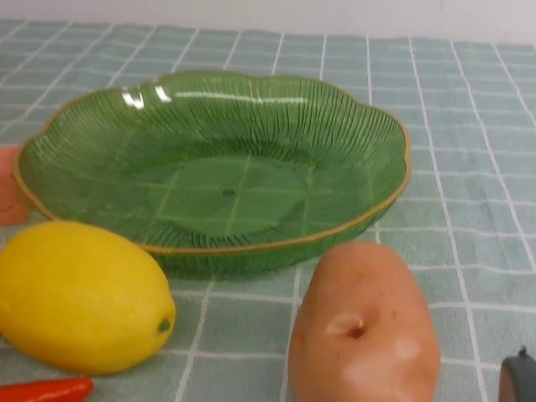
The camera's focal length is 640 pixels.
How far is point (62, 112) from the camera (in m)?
0.449
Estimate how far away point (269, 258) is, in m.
0.350
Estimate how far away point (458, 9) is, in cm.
73.1
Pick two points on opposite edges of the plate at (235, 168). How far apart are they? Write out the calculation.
True size ≈ 23.9 cm
Edges: (15, 173), (409, 173)
Apparent size = 409 - 15 = 394 px
